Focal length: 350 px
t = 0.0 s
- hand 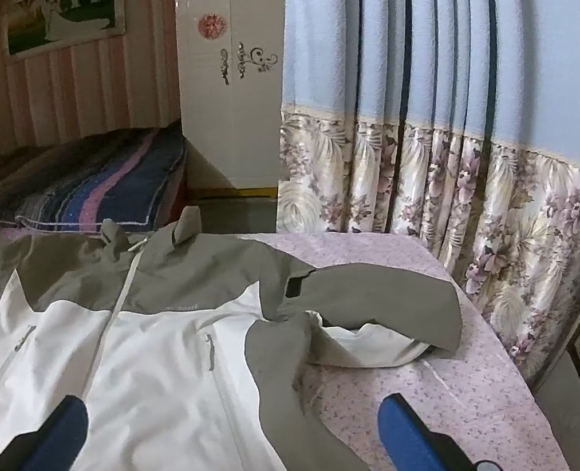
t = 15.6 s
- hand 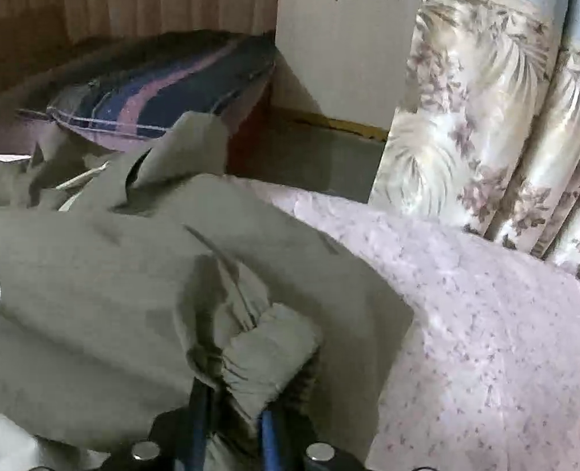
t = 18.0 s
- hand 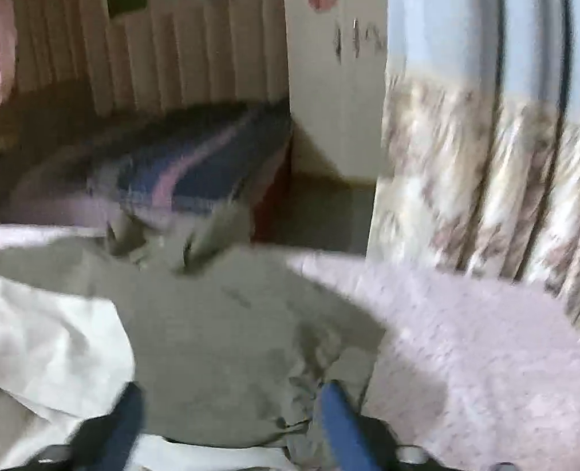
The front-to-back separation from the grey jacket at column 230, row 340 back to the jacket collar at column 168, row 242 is 19 cm.
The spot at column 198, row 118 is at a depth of 234 cm.
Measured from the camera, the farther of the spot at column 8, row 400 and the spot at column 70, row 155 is the spot at column 70, row 155.
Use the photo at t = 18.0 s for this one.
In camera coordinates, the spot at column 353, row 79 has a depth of 223 cm.
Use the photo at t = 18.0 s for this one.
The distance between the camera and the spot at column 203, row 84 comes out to 297 cm.
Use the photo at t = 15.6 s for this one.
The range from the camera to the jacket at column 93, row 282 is 14 cm.
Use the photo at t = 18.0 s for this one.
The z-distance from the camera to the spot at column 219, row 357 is 21 cm.
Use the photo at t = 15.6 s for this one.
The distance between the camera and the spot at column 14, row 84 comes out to 139 cm.
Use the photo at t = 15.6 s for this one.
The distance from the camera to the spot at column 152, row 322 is 12 cm.
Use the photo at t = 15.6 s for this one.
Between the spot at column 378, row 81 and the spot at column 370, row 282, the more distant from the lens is the spot at column 378, row 81.
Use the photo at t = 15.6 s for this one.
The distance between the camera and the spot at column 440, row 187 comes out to 36 cm.
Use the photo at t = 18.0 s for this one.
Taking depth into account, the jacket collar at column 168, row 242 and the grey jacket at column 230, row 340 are 23 cm apart.
